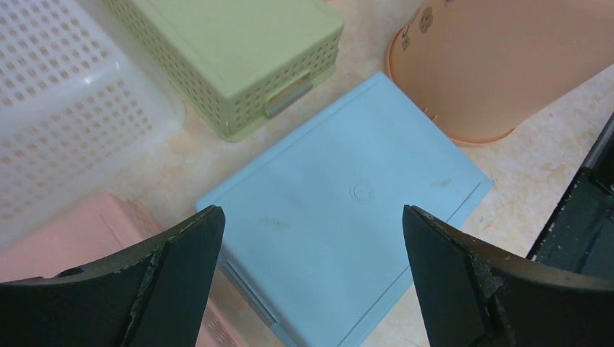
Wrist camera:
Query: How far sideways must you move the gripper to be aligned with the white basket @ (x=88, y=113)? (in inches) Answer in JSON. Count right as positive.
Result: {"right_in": -8.4}
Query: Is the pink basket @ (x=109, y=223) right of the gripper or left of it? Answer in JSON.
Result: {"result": "left"}
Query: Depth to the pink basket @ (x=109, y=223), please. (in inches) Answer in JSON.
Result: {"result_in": 10.2}
